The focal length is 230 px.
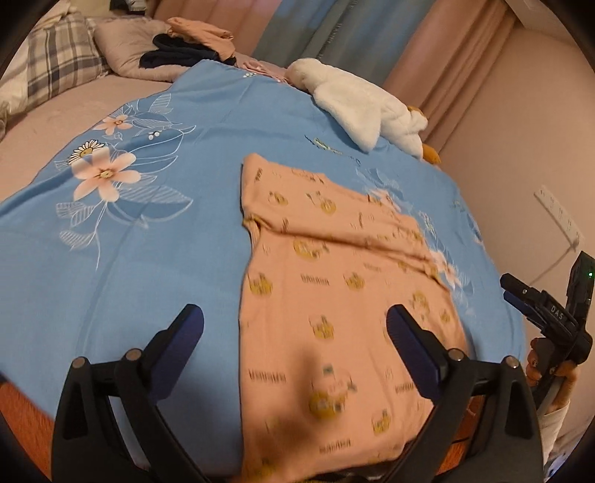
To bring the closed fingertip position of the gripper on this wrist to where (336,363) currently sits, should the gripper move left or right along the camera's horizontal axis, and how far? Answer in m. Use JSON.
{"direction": "right", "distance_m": 0.033}

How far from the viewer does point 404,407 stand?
6.70 inches

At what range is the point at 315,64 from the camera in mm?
612

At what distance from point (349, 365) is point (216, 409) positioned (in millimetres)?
120

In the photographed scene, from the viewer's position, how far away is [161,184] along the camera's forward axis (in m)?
0.24

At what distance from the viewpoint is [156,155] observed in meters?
0.27

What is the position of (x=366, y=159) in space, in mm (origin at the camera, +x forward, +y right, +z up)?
(638, 205, 253)

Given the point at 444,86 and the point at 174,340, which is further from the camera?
the point at 444,86

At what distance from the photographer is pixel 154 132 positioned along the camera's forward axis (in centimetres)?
26.3

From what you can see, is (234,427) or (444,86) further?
(444,86)

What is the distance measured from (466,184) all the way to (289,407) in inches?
66.77

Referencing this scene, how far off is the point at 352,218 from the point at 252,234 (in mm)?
171

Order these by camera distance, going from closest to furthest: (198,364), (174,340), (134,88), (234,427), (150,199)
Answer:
(174,340), (234,427), (198,364), (150,199), (134,88)

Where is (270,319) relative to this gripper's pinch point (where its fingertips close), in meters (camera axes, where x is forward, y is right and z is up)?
(0.051, -0.023, -0.029)

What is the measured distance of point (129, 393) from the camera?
0.137ft

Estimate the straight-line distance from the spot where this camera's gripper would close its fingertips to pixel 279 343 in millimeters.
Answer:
62

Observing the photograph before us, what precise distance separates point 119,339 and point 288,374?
132 millimetres

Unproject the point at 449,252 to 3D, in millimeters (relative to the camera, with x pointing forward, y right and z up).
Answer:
(486, 381, -23)

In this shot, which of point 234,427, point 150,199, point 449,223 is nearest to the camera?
point 234,427

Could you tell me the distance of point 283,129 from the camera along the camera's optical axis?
0.50 meters

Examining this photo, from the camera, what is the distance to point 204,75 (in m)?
0.48

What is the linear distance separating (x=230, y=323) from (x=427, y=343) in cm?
14.6

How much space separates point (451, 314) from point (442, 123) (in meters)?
1.67

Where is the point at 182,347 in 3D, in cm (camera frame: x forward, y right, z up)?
(8.0, -4.9, -4.5)

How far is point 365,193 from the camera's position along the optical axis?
18.40 inches

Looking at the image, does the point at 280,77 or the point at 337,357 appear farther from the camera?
the point at 280,77

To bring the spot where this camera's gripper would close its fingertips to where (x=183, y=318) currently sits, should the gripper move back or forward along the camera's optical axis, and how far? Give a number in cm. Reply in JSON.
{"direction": "back", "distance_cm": 4.2}
